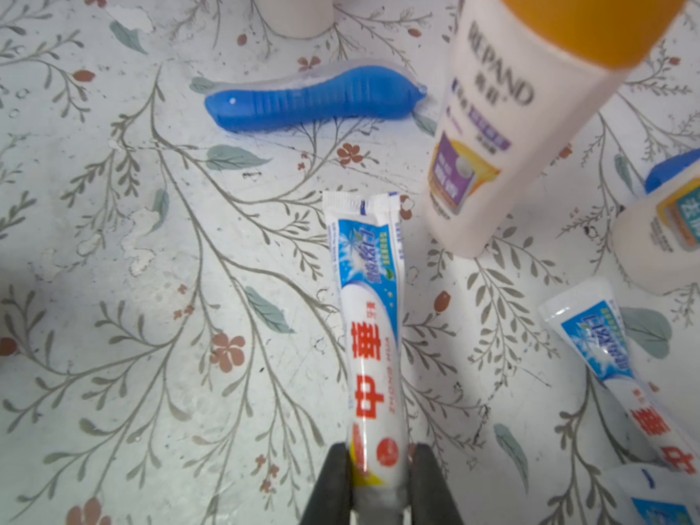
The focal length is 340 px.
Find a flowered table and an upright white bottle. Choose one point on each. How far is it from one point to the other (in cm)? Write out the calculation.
Flowered table: pixel (107, 299), depth ≈ 15.0 cm
Upright white bottle: pixel (505, 130), depth ≈ 8.6 cm
Gap in the image plane ≈ 15.8 cm
Depth gap = 15.0 - 8.6 = 6.4 cm
Total distance = sqrt(gap in the image plane^2 + depth gap^2) = sqrt(15.8^2 + 6.4^2) = 17.0 cm
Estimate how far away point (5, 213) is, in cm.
16.0
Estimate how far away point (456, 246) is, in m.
0.151
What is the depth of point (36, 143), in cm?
17.1
